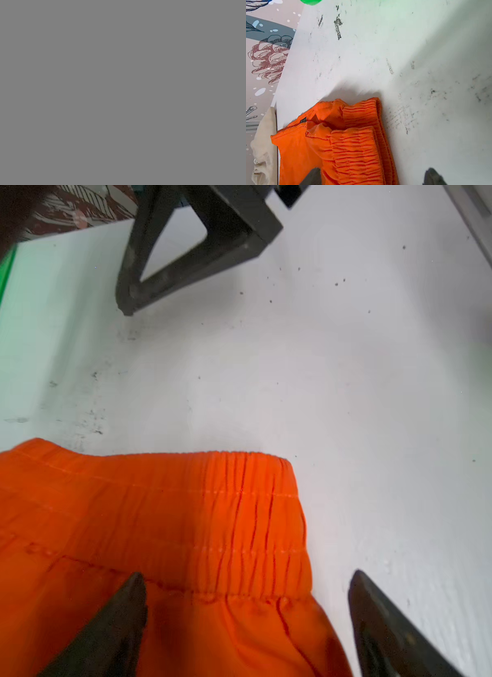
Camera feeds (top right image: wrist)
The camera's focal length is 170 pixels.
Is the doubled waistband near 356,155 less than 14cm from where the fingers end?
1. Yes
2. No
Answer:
1
